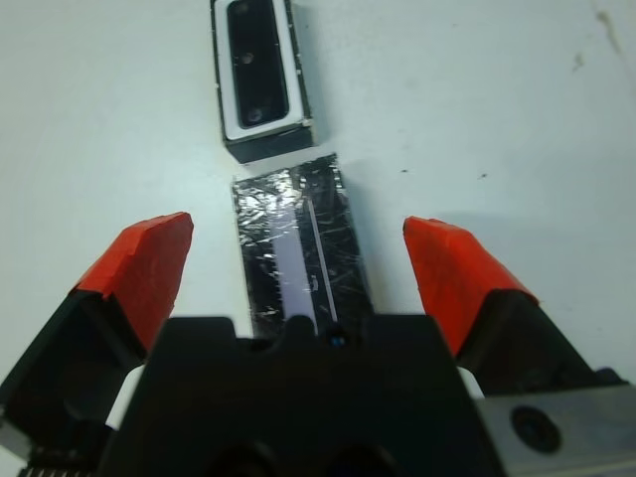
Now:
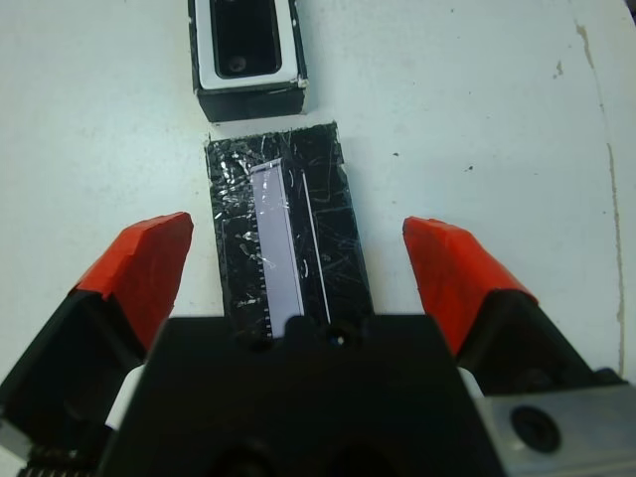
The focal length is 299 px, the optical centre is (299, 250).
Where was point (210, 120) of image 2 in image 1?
[240, 162]
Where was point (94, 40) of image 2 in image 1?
[153, 109]
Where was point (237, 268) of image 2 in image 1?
[259, 285]
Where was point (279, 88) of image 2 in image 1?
[288, 130]
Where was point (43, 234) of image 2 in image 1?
hidden
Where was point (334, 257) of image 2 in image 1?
[339, 272]
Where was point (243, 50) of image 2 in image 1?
[259, 102]
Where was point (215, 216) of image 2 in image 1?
[241, 242]
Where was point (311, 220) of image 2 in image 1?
[318, 240]
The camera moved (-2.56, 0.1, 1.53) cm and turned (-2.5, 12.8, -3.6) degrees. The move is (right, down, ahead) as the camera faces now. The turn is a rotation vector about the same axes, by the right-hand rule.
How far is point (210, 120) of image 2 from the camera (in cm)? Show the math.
In image 1: (240, 162)
Lens distortion: small
Without the rotation = (240, 162) rotated by (2.5, -12.8, 3.6) degrees = (171, 135)
Parallax in x = 171 - 210 = -39 px
Pixels from centre = 171 - 299 = -128 px
Depth = (focal length · move right - pixels from centre · move ahead) / parallax = (299 · (-2.56) - (-128) · 1.53) / (-39) = (-765.44 - (-195.84)) / (-39) = -569.6 / (-39) = 14.6 cm
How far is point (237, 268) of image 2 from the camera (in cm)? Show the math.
In image 1: (259, 285)
Lens distortion: small
Without the rotation = (259, 285) rotated by (2.5, -12.8, 3.6) degrees = (186, 269)
Parallax in x = 186 - 237 = -51 px
Pixels from centre = 186 - 299 = -113 px
Depth = (focal length · move right - pixels from centre · move ahead) / parallax = (299 · (-2.56) - (-113) · 1.53) / (-51) = (-765.44 - (-172.89)) / (-51) = -592.55 / (-51) = 11.6 cm
